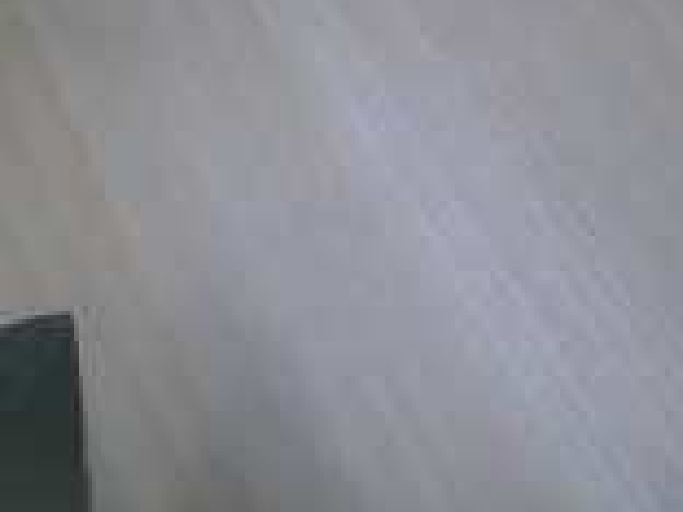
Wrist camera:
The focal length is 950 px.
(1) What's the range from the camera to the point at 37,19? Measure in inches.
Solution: 5.8 inches
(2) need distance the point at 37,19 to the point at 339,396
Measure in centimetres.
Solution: 7.7 centimetres
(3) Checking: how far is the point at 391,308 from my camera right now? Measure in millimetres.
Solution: 119 millimetres
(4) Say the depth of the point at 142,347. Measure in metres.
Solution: 0.121 metres
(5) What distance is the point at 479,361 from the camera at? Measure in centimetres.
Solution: 11.5 centimetres
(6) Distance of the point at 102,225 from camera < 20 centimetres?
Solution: Yes
